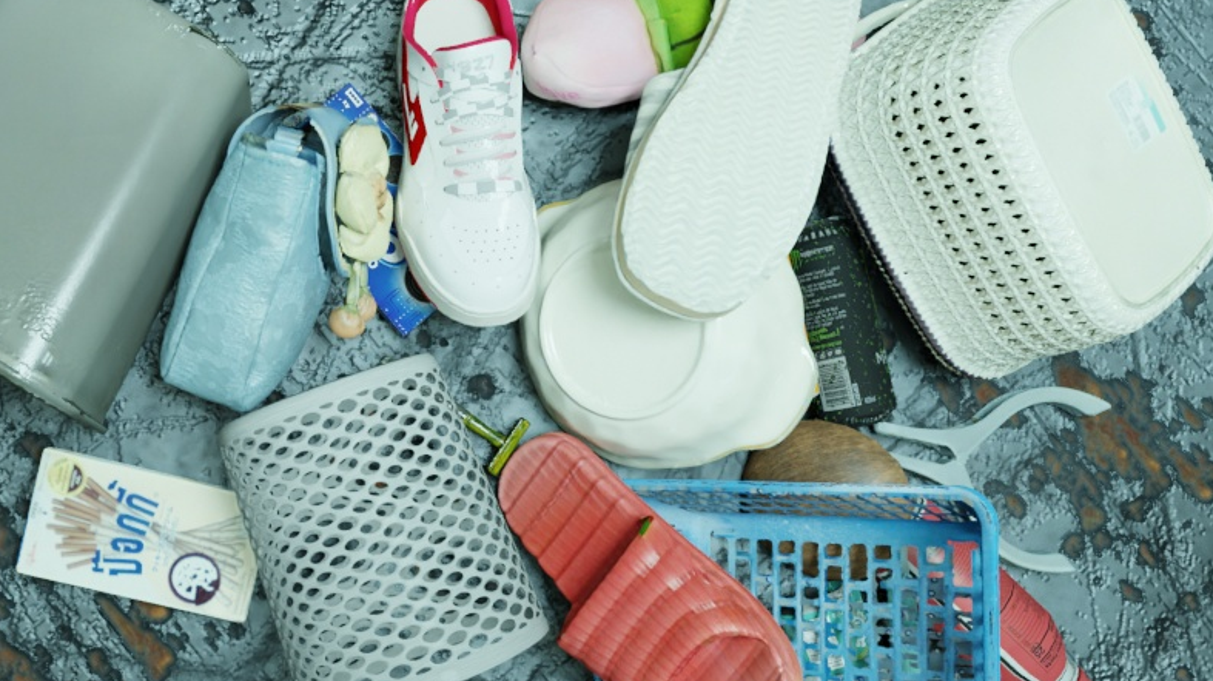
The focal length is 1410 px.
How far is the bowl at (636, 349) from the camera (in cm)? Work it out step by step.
Opposite edges: (521, 323), (805, 323)
True size across the line of sight ≈ 17.5 cm
Size in pixels = 805 − 521 = 284 px
Distance from the camera = focal length × true size / size in pixels = 1410 × 17.5 / 284 = 86.9 cm
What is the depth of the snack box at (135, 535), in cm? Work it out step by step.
Opposite edges: (29, 509), (256, 560)
True size across the line of sight ≈ 15.0 cm
Size in pixels = √((256 − 29)² + (560 − 509)²) = 233 px
Distance from the camera = focal length × true size / size in pixels = 1410 × 15.0 / 233 = 90.8 cm
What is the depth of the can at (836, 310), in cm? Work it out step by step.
Opposite edges: (830, 217), (857, 428)
True size across the line of sight ≈ 14.0 cm
Size in pixels = √((857 − 830)² + (428 − 217)²) = 213 px
Distance from the camera = focal length × true size / size in pixels = 1410 × 14.0 / 213 = 92.7 cm
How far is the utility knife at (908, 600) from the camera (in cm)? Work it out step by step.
Opposite edges: (909, 546), (909, 669)
True size across the line of sight ≈ 8.0 cm
Size in pixels = 669 − 546 = 123 px
Distance from the camera = focal length × true size / size in pixels = 1410 × 8.0 / 123 = 91.7 cm
